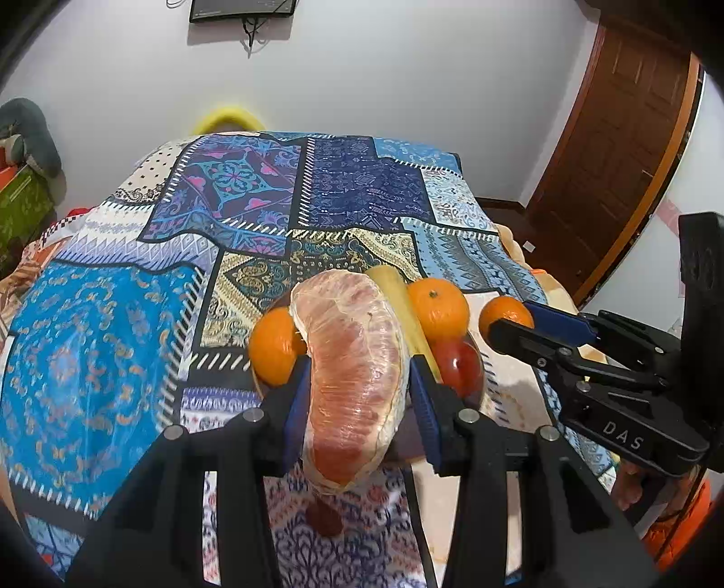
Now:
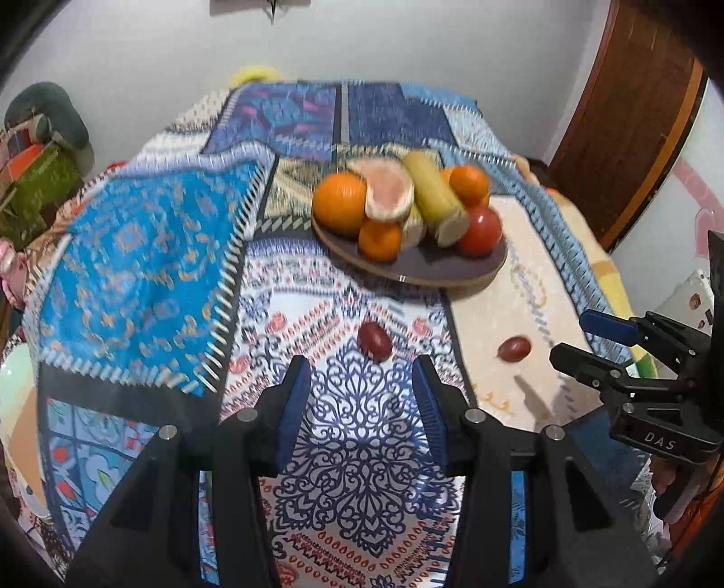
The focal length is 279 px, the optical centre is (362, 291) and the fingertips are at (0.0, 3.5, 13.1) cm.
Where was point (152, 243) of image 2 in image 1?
[84, 378]
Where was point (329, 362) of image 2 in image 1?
[277, 535]
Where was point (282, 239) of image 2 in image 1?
[219, 390]
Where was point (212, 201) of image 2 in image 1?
[146, 316]
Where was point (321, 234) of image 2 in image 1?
[259, 394]
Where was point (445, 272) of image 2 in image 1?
[405, 441]
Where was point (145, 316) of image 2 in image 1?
[90, 464]
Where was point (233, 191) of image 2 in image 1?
[165, 309]
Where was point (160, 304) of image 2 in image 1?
[103, 452]
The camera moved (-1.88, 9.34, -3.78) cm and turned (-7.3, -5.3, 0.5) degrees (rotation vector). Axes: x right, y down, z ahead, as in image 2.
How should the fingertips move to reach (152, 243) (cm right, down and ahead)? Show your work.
In image 1: (84, 378)
Lens distortion: too large to triangulate
Estimated depth: about 18.9 cm
Right of the camera: about -18.3 cm
Down from the camera: about -4.2 cm
From the fingertips = (right, down, depth) - fingertips = (-18.3, -4.2, 18.9) - (0.0, 3.5, 13.1) = (-18.3, -7.7, 5.8) cm
Between the fingers? no
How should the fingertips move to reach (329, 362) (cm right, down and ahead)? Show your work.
In image 1: (277, 535)
Lens distortion: too large to triangulate
Estimated depth: about 18.1 cm
Right of the camera = (x - centre x) * depth / focal length = (329 - 362) * 18.1 / 279 = -2.1 cm
Down from the camera = (y - centre y) * depth / focal length = (362 - 291) * 18.1 / 279 = 4.6 cm
From the fingertips = (right, down, depth) - fingertips = (-2.1, 4.6, 18.1) - (0.0, 3.5, 13.1) = (-2.1, 1.1, 5.0) cm
Between the fingers? no
